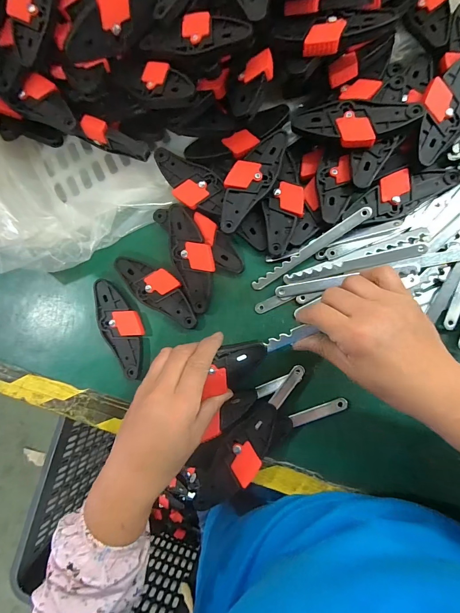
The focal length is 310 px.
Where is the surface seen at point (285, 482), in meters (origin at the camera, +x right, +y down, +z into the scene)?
(0.060, 0.191, 0.332)

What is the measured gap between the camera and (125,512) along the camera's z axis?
0.240 metres

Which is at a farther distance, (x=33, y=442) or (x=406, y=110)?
(x=33, y=442)

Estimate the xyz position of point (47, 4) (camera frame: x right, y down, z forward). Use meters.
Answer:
(-0.182, -0.302, 0.306)

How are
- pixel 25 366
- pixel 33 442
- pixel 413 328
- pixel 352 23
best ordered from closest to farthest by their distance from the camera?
pixel 413 328, pixel 352 23, pixel 25 366, pixel 33 442

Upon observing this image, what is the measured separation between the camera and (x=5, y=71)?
1.083ft

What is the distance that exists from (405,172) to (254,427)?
0.320 metres

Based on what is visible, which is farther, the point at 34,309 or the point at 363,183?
the point at 34,309

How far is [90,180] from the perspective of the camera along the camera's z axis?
38.9 cm

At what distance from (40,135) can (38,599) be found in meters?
0.472

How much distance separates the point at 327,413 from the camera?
13.16 inches

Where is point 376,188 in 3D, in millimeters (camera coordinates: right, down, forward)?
(161, -130, 336)

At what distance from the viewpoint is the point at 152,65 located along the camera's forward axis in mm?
322

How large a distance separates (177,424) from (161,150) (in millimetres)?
304

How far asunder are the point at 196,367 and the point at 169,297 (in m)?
0.125

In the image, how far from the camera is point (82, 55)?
326mm

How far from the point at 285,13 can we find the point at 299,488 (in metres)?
0.483

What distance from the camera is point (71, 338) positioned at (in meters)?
0.392

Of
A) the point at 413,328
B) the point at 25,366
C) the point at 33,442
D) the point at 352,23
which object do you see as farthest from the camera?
the point at 33,442

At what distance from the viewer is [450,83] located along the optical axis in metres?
0.314

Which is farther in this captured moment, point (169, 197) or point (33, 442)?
point (33, 442)

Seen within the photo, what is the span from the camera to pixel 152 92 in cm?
31.6

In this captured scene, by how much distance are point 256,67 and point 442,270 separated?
0.280 m
